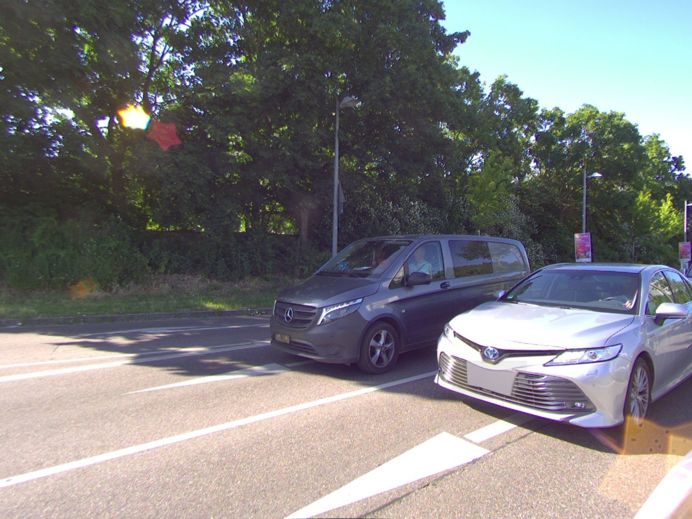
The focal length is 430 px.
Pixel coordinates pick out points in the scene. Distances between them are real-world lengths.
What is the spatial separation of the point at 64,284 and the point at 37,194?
4643 mm

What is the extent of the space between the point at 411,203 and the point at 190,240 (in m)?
10.8

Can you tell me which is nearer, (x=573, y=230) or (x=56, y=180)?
(x=56, y=180)

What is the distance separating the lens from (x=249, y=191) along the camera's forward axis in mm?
14243

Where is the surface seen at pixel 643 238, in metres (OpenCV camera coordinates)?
(28.40, -1.87, 41.17)

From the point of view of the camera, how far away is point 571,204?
3280 cm

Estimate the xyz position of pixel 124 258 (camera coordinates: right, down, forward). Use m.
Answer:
(-6.52, -0.03, 12.56)

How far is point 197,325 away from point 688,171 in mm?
56575

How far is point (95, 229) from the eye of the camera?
1417 centimetres

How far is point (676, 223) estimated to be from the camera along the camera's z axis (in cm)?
4290

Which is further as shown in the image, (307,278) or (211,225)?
(211,225)

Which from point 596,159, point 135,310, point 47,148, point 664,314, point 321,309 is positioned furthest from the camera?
point 596,159

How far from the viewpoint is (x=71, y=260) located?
1203cm

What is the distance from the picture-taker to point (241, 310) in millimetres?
11125

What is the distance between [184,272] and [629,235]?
3663cm

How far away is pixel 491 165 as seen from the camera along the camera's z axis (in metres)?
24.9

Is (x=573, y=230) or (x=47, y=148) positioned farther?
(x=573, y=230)

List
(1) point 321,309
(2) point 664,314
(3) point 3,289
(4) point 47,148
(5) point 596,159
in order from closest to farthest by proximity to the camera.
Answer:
1. (2) point 664,314
2. (1) point 321,309
3. (3) point 3,289
4. (4) point 47,148
5. (5) point 596,159

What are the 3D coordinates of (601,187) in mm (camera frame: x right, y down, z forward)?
(19687, -5341, 33141)

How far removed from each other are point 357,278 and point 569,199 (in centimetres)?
2707

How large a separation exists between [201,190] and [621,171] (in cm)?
2654

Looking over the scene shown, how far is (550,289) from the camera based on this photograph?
5.88m

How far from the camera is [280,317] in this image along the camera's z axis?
6.10 meters
